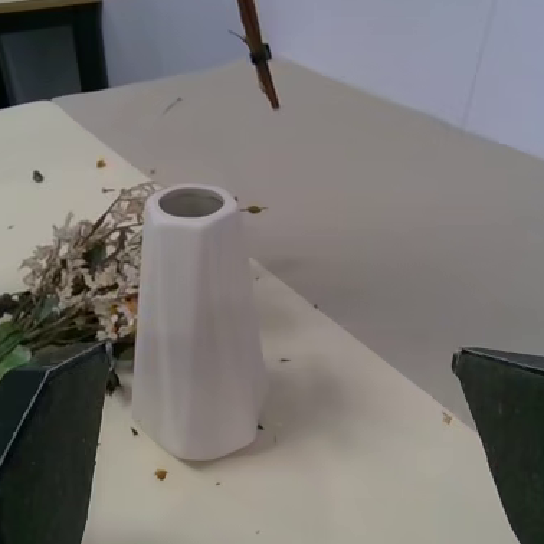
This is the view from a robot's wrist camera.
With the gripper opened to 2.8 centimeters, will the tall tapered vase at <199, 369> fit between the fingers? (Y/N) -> N.
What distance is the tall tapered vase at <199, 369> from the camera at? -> ~27.9 centimeters.
